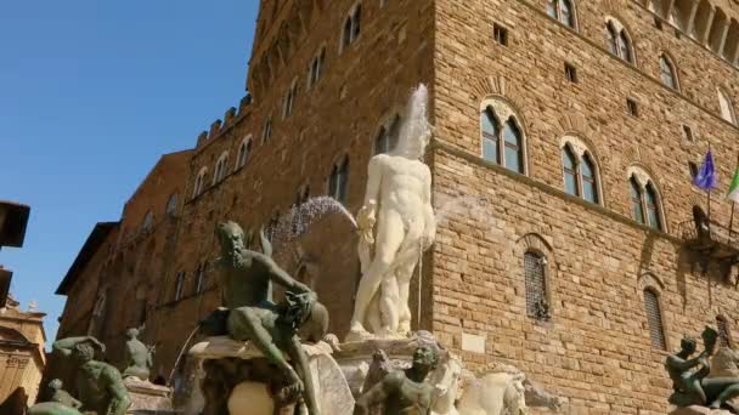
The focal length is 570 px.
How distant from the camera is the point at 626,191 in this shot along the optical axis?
1123cm

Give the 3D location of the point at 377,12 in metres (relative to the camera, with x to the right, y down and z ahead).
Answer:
(0.17, -4.18, 12.30)

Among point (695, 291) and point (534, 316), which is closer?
point (534, 316)

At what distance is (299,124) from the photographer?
1475 centimetres

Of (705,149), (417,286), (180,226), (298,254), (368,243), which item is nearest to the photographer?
(368,243)

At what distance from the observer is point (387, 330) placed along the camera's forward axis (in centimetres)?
528

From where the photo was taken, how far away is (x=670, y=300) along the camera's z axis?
10727 millimetres

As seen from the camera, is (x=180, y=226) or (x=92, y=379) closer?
(x=92, y=379)

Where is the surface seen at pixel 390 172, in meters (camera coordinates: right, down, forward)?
(0.22, -0.36, 5.96)

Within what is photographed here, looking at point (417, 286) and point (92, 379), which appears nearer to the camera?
point (92, 379)

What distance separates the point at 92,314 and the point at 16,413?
1826 centimetres

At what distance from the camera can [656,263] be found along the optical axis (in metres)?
10.9

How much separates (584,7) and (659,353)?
7.68 m

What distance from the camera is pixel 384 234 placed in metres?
5.69

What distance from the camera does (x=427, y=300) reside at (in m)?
7.73

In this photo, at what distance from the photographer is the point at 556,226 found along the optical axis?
31.8 feet

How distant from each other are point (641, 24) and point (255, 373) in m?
14.5

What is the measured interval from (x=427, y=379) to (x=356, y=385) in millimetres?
538

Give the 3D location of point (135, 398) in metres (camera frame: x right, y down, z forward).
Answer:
(-2.45, 2.00, 6.00)

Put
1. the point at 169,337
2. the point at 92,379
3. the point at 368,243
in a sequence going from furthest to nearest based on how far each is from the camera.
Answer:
the point at 169,337, the point at 368,243, the point at 92,379

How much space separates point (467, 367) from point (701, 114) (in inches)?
430

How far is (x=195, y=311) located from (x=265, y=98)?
7244 millimetres

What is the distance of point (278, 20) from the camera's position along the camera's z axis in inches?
744
